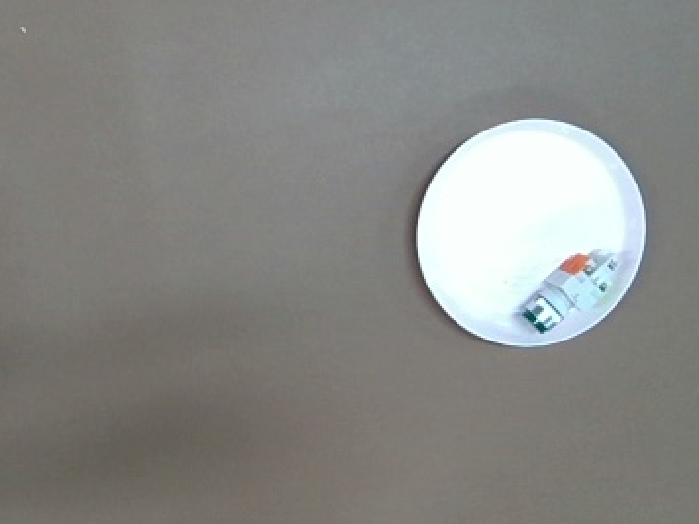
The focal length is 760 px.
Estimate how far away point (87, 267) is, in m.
0.64
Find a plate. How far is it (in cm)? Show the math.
Pixel: (535, 195)
Edge pixels: (417, 232), (645, 232)
Apparent size = 645 - 417 = 228 px
Physical size ~ 18.6 cm
Distance = focal length * physical size / apparent size = 760 * 18.6 / 228 = 62.0 cm
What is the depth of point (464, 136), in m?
0.62
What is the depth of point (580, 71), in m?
0.61
